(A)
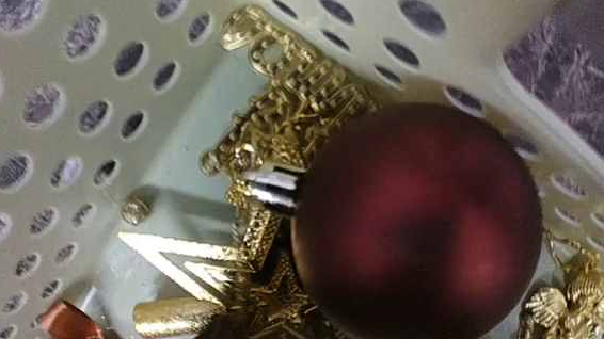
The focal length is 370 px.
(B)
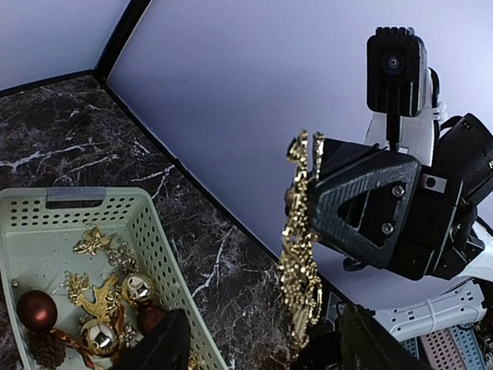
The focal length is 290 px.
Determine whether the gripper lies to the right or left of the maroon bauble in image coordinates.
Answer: right
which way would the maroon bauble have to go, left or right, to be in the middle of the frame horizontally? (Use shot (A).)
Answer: left
